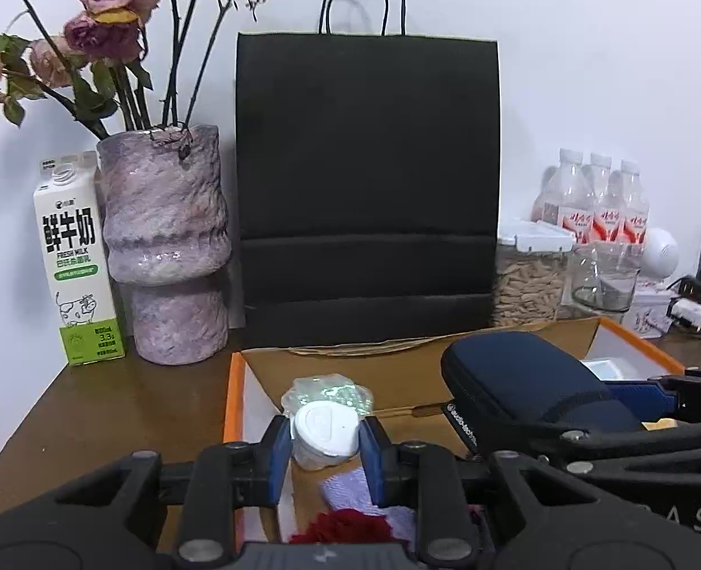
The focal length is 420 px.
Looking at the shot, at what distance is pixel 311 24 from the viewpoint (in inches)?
16.96

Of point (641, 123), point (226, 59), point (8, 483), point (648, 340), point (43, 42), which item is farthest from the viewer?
point (641, 123)

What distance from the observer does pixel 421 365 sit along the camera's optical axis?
328 millimetres

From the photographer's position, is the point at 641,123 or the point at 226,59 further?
the point at 641,123

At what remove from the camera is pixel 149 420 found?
325mm

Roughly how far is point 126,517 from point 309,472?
0.737ft

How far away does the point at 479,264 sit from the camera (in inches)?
16.82

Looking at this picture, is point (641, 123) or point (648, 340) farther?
point (641, 123)

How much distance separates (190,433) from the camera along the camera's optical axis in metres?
0.313

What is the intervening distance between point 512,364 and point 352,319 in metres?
0.261

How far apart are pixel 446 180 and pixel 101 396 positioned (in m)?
0.400

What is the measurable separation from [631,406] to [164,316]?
0.403m

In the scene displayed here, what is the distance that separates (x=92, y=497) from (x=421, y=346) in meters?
0.276

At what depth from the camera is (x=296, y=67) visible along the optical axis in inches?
14.02

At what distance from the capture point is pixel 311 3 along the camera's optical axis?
42.3 centimetres

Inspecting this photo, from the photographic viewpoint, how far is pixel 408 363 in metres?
0.325

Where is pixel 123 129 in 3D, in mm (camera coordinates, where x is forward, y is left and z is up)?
(349, 216, 156)

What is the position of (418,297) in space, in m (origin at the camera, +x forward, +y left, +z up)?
(0.431, -0.070, -0.012)

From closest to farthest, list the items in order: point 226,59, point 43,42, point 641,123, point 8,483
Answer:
point 8,483 < point 43,42 < point 226,59 < point 641,123

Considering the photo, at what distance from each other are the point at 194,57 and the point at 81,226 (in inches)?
9.06

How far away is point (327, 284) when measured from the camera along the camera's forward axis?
1.360 ft

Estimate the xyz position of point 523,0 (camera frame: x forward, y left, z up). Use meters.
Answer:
(0.448, -0.241, 0.393)

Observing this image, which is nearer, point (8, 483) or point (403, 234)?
point (8, 483)
